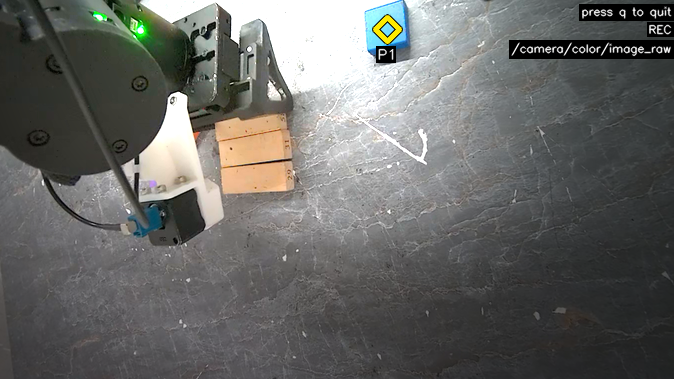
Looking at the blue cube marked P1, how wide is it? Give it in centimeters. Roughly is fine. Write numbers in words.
three centimetres
